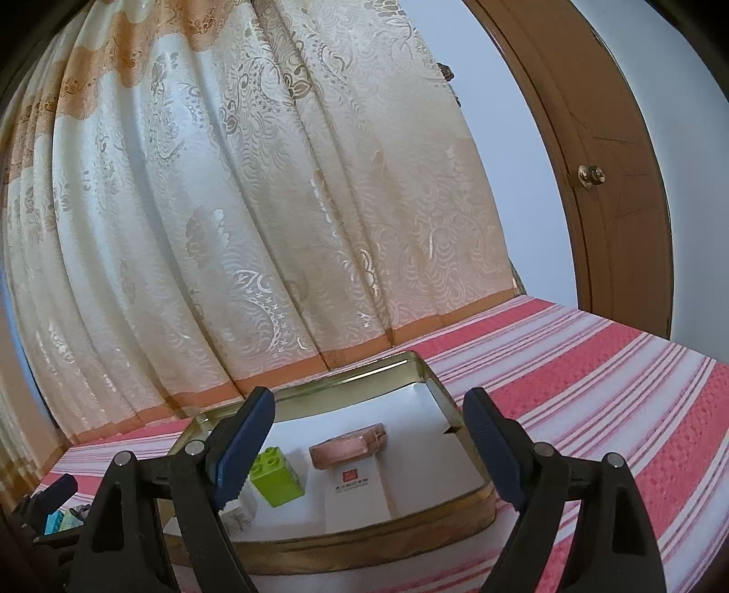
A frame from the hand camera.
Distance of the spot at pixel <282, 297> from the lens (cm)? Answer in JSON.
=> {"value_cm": 39.2}
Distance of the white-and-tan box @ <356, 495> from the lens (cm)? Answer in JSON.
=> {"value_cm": 15.6}
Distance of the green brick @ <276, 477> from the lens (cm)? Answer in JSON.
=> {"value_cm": 18.6}
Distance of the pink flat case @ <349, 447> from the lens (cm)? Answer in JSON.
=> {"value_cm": 17.7}
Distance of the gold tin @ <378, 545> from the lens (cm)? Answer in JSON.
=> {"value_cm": 11.8}
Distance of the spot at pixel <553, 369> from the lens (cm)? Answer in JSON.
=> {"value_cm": 25.1}
